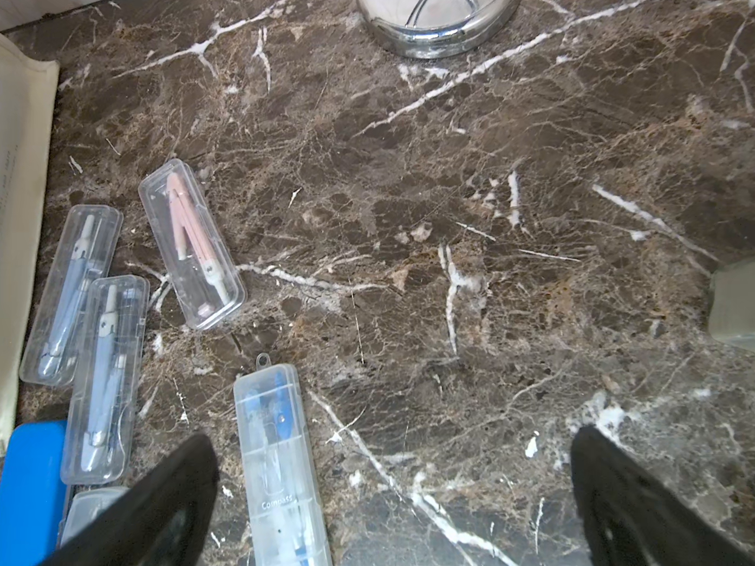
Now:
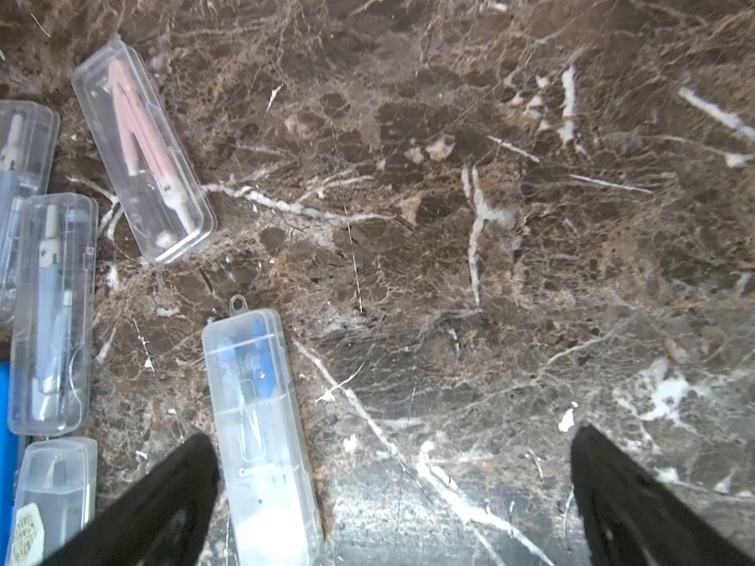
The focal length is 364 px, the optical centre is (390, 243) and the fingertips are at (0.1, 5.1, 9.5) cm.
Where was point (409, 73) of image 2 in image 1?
[396, 178]
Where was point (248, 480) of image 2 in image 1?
[269, 513]
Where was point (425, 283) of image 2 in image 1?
[413, 337]
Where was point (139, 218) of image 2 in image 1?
[184, 293]
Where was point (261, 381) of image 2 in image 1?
[281, 424]
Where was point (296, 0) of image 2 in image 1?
[312, 127]
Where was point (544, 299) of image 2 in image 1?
[506, 346]
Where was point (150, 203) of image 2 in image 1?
[194, 281]
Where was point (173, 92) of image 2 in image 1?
[216, 195]
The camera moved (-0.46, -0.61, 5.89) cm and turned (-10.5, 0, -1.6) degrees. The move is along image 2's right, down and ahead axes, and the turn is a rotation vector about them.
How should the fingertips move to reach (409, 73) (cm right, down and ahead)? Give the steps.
In image 1: (396, 178)
Lens distortion: small, but non-square pixels can throw off triangulation
Depth by eye ≈ 21.2 cm
Right of the camera ≈ 1.1 cm
Down from the camera ≈ -9.2 cm
From the fingertips = (right, down, depth) - fingertips = (1.1, -9.2, 21.2) - (0.1, 5.1, 9.5) = (1.0, -14.3, 11.7) cm
Between the fingers? no
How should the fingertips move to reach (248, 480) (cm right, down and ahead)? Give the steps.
In image 1: (269, 513)
Lens distortion: small
Corrected for the turn = (269, 513) rotated by (10.5, 0, 1.6) degrees = (276, 418)
Parallax in y = 418 - 480 = -62 px
Pixels from centre = 418 - 243 = 175 px
Depth = (focal length × move down - pixels from centre × move ahead) / parallax = (364 × (-0.61) - 175 × 5.89) / (-62) = (-222.04 - 1030.75) / (-62) = -1252.79 / (-62) = 20.2 cm
Right of the camera ≈ -7.9 cm
Down from the camera ≈ 12.3 cm
From the fingertips = (right, down, depth) - fingertips = (-7.9, 12.3, 20.2) - (0.1, 5.1, 9.5) = (-8.0, 7.2, 10.7) cm
Between the fingers? no
